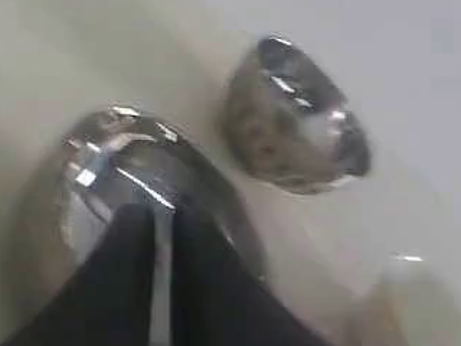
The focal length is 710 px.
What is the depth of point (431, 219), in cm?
74.9
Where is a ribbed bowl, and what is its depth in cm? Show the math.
Position in the image: (293, 127)
Endpoints: (246, 56), (328, 190)
Apparent size = sqrt((328 - 246)**2 + (190 - 56)**2) = 157 px
Physical size ~ 11.9 cm
Distance = focal length * physical size / apparent size = 710 * 11.9 / 157 = 53.8 cm
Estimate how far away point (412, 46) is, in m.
0.689
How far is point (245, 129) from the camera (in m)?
0.530
